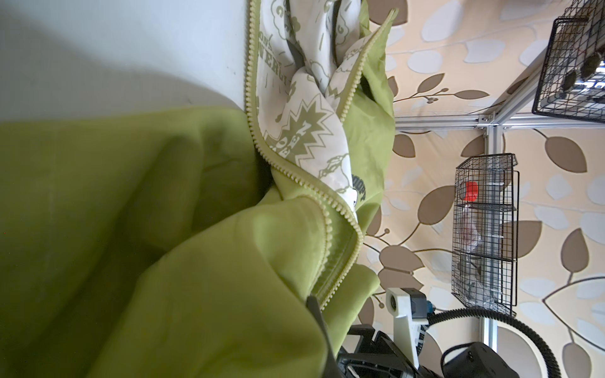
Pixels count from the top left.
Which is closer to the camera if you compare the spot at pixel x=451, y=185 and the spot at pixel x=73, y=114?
the spot at pixel x=73, y=114

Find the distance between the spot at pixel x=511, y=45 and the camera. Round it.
~0.42 m

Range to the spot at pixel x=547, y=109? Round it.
~0.32 m

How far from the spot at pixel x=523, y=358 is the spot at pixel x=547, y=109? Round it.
~0.64 m

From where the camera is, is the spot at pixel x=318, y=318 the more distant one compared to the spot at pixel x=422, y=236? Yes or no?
no

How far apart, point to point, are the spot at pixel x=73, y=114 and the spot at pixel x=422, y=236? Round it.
~0.81 m

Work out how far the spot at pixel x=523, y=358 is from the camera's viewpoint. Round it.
~0.57 m

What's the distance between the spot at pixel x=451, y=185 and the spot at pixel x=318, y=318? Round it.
~0.78 m

